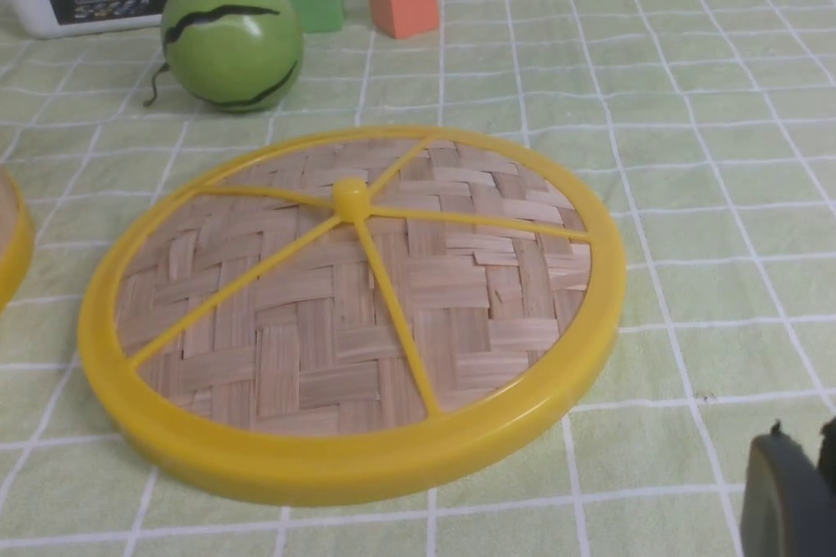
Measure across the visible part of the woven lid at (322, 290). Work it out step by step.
Real size ~ 18.6 cm
Edge pixels: (116, 312), (590, 262)
Apparent size = sqrt((590 - 116)**2 + (312 - 262)**2) = 477 px
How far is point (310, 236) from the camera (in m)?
0.299
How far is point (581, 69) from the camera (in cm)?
47.1
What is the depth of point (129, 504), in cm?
24.9
